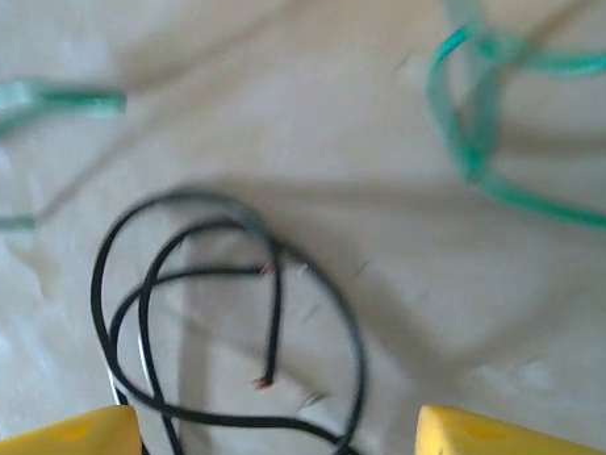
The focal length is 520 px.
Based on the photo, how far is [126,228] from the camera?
0.532 ft

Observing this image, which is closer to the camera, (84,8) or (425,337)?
(425,337)

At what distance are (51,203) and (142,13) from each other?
69mm

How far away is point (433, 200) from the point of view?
0.135 meters

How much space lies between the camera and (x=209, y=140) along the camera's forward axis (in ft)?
0.501

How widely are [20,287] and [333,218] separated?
11.5cm

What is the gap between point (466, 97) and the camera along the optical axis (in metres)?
0.132

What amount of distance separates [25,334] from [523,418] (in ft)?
0.526

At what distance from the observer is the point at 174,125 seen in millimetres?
156

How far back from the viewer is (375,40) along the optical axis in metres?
0.138

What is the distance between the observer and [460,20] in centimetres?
13.2

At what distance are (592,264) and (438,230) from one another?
1.42 inches

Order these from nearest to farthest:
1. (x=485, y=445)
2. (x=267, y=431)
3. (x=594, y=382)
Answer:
1. (x=485, y=445)
2. (x=594, y=382)
3. (x=267, y=431)

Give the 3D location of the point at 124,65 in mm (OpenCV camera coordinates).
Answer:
(-56, -51, 160)

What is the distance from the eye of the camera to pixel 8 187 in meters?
0.176

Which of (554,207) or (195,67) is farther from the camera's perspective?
(195,67)

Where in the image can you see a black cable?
(274,324)

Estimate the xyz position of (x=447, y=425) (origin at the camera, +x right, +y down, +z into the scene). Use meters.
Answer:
(0.023, 0.031, 0.082)
